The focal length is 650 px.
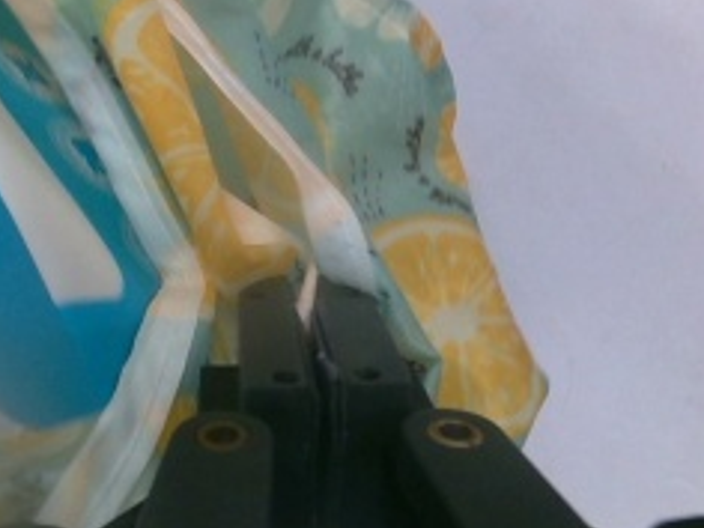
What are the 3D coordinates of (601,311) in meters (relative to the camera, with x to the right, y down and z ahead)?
(0.111, 0.022, 0.318)

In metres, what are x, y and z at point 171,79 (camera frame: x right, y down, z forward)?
(-0.031, -0.032, 0.111)

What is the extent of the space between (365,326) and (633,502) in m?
0.259

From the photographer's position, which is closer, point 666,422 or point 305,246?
point 305,246

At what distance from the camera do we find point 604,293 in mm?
320

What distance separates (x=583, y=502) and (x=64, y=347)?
0.864 ft

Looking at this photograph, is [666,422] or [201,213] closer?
[201,213]

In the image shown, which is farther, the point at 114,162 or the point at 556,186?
the point at 556,186

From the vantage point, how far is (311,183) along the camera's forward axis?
11.9cm

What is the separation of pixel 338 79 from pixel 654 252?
230mm

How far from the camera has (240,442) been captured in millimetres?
69

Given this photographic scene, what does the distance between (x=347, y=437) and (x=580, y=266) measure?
26.4 centimetres

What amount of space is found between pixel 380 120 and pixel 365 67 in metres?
0.012

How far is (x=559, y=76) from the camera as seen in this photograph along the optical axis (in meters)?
0.338

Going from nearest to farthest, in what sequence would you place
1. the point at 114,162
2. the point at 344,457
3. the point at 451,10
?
the point at 344,457 → the point at 114,162 → the point at 451,10

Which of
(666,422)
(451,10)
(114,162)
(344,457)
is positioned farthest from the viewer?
(451,10)

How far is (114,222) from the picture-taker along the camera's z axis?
11.3 cm

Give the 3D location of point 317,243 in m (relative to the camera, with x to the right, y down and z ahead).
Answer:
(-0.007, -0.004, 0.120)

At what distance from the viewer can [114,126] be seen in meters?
0.106

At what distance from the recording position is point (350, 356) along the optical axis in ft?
0.282

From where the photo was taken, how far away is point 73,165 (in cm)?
10.9

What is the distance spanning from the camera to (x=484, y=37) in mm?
340

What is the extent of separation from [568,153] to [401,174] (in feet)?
0.684
